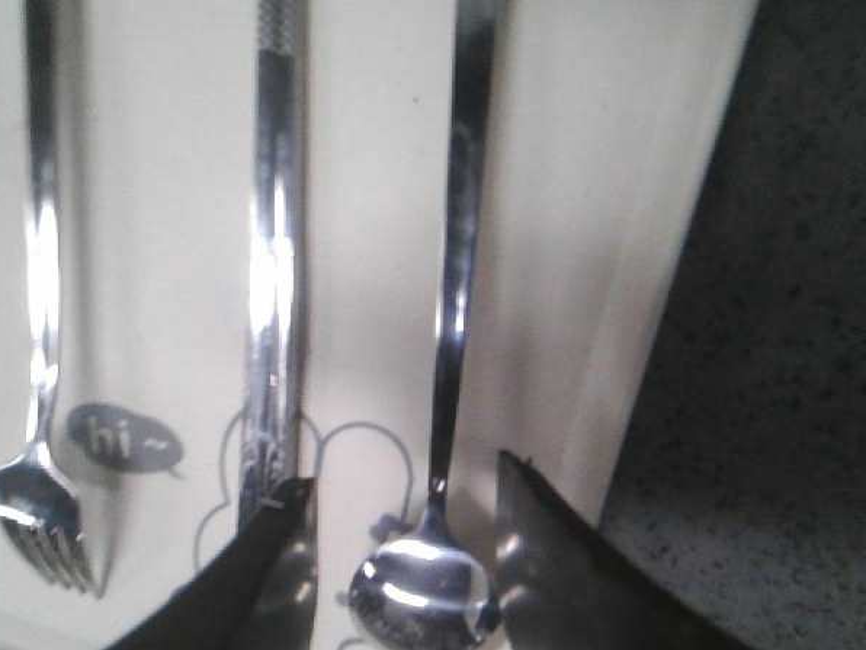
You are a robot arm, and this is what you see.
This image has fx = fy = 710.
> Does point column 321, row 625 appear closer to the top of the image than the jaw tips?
No.
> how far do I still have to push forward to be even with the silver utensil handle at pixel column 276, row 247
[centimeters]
5.6 cm more.
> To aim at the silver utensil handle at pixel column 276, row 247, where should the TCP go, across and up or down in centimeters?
3.0 cm left and 3.3 cm up, then it's aligned.
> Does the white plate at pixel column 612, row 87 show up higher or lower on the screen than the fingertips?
The white plate at pixel column 612, row 87 is higher in the 2D image.
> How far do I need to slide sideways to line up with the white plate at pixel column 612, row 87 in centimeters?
Best guess: 3.7 cm right.
